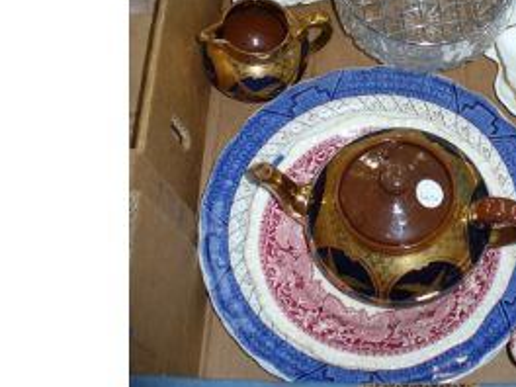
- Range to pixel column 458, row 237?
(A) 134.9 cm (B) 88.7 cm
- (B)
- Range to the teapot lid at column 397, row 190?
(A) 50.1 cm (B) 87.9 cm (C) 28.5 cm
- (B)
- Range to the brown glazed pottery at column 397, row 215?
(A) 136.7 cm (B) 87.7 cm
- (B)
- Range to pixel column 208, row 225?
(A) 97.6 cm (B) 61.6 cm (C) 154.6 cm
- (A)
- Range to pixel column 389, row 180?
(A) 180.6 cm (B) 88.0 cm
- (B)
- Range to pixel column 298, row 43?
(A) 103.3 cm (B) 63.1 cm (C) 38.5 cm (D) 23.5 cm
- (A)
